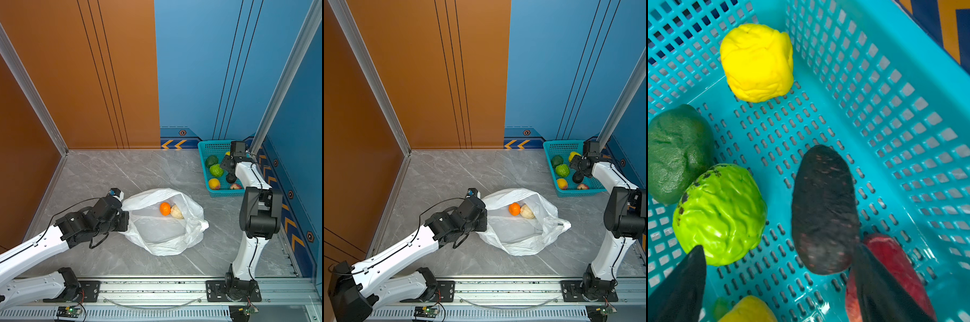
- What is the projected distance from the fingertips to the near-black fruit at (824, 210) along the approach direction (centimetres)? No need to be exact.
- Something like 5 centimeters.
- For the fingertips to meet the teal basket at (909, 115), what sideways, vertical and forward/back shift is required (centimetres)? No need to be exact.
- 8 centimeters right, 4 centimeters up and 7 centimeters forward.
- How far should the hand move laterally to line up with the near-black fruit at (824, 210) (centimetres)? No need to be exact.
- 3 centimeters right, approximately.
